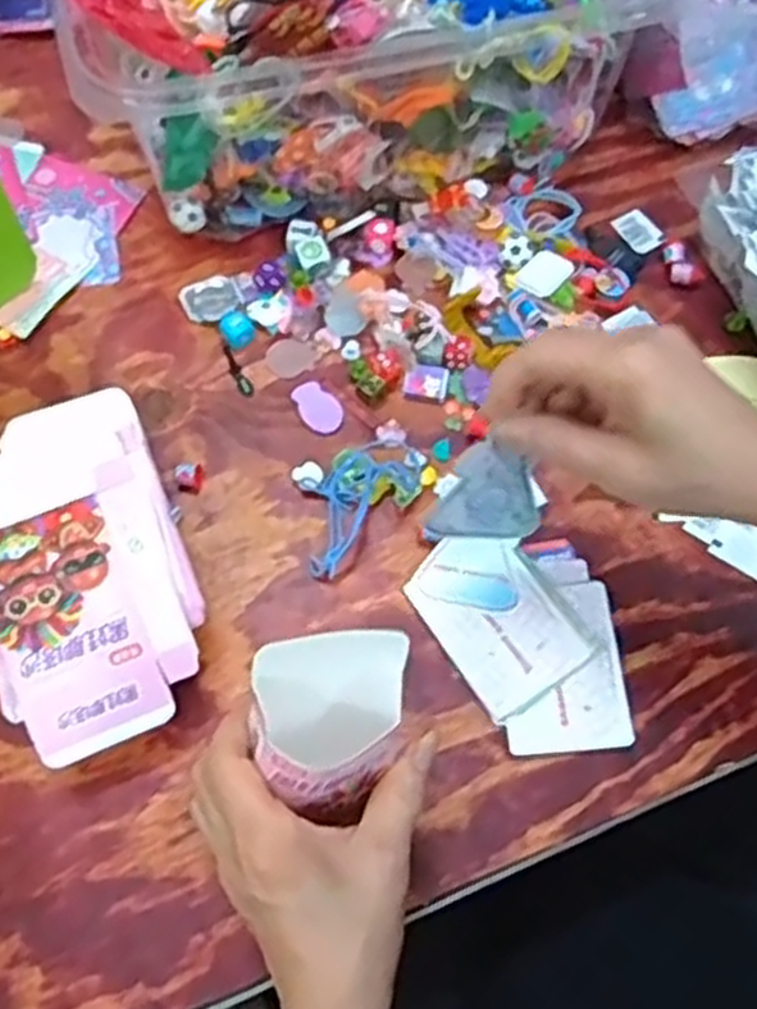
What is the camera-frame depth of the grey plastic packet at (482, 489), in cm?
45.6
